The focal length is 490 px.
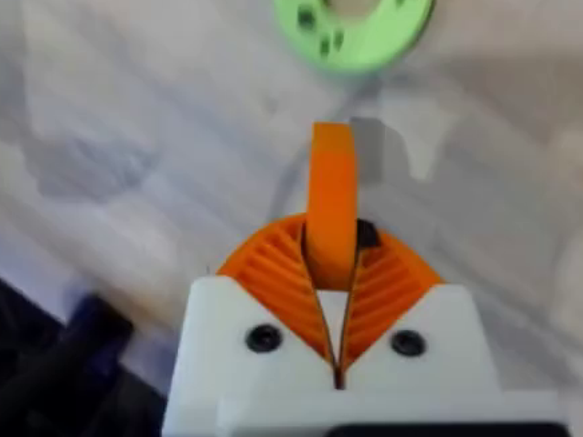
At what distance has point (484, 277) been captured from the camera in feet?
1.021

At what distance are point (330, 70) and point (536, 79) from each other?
120 millimetres

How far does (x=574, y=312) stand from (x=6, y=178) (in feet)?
1.353

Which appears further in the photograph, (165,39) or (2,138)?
(2,138)

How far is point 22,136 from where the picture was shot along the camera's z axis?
368 millimetres

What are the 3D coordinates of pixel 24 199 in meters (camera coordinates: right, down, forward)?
(-0.200, -0.014, 0.384)

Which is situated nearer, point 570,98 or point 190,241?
point 570,98

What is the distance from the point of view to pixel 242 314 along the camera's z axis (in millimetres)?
149

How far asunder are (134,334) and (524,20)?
0.348 meters

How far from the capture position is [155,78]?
328mm

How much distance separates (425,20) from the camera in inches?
10.80

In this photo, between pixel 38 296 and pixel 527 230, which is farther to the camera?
pixel 38 296

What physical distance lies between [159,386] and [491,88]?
33.0 cm

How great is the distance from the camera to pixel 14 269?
405mm

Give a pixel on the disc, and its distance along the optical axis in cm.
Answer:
(353, 15), 28.2 cm

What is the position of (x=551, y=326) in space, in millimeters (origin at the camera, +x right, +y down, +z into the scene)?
(170, 71, 309)

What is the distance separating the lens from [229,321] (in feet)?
0.482

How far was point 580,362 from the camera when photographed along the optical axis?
311 mm
